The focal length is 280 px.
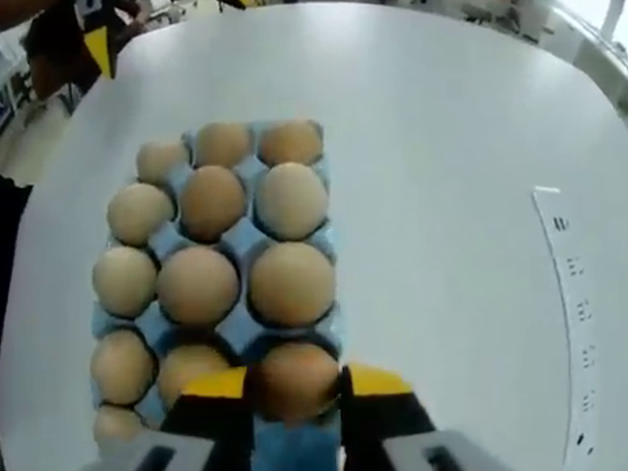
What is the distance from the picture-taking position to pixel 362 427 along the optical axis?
64 mm

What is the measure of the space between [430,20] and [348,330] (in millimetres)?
550

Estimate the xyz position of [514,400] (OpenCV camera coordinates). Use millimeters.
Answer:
(137, 110, 128)

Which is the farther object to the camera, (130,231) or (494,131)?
(494,131)

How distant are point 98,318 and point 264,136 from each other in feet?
0.506

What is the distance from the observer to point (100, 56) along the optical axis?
12.7 cm

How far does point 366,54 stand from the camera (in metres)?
0.290

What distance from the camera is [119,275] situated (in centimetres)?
11.7

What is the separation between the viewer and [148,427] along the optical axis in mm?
97

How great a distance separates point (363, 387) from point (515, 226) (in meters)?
0.185

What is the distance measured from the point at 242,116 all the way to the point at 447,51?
32.1 centimetres

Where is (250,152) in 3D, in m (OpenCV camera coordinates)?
(-0.040, -0.052, 0.168)

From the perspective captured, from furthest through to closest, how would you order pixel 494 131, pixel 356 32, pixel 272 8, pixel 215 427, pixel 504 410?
pixel 272 8, pixel 356 32, pixel 494 131, pixel 504 410, pixel 215 427

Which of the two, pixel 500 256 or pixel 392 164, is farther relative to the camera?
pixel 392 164

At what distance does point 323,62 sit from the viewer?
27.7cm

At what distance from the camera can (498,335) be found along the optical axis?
0.149 meters

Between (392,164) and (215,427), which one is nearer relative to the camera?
(215,427)

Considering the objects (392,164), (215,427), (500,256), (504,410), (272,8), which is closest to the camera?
(215,427)

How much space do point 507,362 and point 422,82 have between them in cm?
28.4

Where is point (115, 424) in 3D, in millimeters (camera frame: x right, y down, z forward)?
(-94, 92, 86)

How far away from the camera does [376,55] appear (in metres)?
0.290

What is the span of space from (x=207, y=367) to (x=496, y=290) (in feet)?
0.601

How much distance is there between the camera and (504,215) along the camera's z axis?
0.622ft
